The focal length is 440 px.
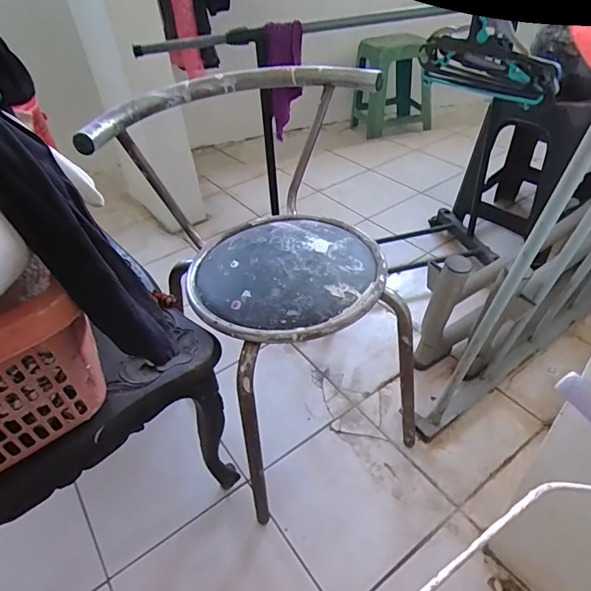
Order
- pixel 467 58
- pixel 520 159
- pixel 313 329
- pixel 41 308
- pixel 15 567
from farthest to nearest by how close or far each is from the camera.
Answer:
pixel 520 159
pixel 467 58
pixel 15 567
pixel 313 329
pixel 41 308

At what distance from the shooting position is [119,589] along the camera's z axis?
0.811 meters

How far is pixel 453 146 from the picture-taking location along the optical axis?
2.403m

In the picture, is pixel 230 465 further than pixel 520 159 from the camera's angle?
No

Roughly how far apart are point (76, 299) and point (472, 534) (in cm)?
81.6

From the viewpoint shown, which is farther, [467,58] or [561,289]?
[467,58]

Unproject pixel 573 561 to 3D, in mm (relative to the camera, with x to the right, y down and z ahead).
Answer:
(454, 435, 713)

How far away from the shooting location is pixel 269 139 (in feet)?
3.546

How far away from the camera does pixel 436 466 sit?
0.937 metres

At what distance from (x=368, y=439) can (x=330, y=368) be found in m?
0.232

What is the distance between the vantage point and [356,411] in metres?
1.055

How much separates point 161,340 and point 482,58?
43.19 inches

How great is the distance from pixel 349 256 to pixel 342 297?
100 millimetres

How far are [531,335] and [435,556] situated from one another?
0.620 m

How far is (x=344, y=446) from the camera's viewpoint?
3.217 feet

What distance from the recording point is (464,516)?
33.80 inches

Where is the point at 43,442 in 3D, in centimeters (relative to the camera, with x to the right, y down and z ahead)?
(-29.8, 17.4, 51.5)

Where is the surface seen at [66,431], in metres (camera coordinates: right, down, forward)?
(-0.282, 0.167, 0.535)

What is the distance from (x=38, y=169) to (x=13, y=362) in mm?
192

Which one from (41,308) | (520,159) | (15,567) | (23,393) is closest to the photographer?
(41,308)

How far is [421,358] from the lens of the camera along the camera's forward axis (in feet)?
3.604

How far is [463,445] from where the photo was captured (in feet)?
3.192

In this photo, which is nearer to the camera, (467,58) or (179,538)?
(179,538)
